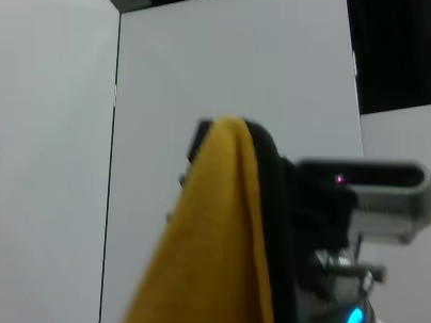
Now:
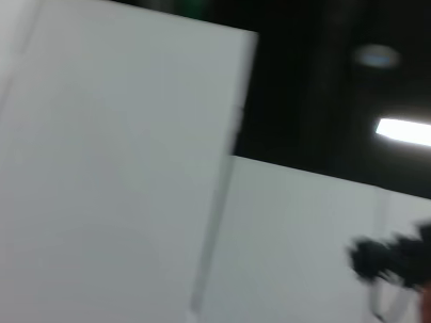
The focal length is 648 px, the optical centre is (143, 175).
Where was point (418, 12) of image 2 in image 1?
out of view
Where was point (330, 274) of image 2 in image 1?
out of view
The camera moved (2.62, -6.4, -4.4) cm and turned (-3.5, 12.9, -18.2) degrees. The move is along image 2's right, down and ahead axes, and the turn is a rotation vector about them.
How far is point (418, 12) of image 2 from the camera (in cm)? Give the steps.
In image 1: out of view, so can't triangulate
Estimated depth ≈ 323.2 cm
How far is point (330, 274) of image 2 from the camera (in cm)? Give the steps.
In image 1: out of view, so can't triangulate
Estimated depth ≈ 156.9 cm
